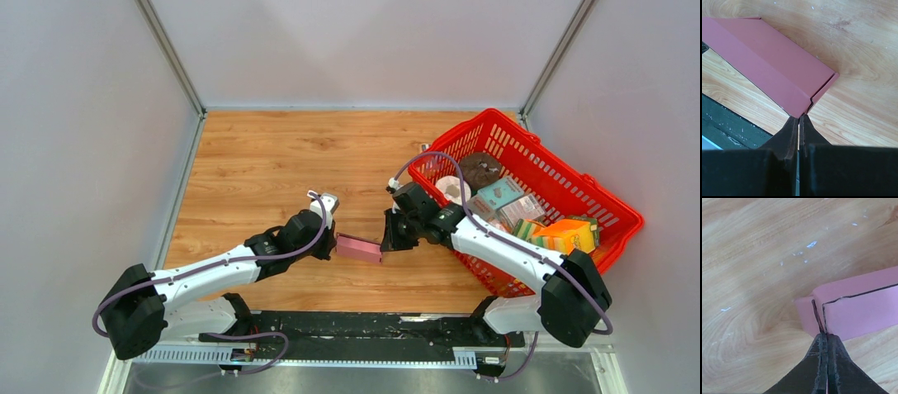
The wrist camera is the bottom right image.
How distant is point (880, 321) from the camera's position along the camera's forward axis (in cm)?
14.5

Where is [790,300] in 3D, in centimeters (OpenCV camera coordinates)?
(-0.6, 0.4, 22.4)

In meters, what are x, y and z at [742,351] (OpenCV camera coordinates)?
(-0.041, 0.040, 0.220)

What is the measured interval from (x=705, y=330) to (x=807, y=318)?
74 millimetres

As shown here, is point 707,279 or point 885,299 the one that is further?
point 707,279

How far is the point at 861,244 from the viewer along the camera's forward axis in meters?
0.232

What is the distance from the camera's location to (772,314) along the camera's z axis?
22.3 centimetres

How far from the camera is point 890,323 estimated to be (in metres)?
0.147

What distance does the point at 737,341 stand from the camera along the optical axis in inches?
8.64

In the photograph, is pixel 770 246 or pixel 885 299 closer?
pixel 885 299

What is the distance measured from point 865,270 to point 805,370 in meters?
0.150

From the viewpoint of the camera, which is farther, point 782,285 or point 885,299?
point 782,285

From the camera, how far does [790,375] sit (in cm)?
9.5

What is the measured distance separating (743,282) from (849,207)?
99 millimetres

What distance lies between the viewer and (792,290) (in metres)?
0.225

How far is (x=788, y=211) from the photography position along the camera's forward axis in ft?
0.740

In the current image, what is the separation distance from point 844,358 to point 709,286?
0.453 ft

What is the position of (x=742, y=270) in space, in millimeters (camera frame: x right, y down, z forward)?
(-41, -18, 221)

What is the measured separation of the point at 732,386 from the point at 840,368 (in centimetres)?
14.2

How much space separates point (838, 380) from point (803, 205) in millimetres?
168

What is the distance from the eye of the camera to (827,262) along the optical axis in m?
0.228
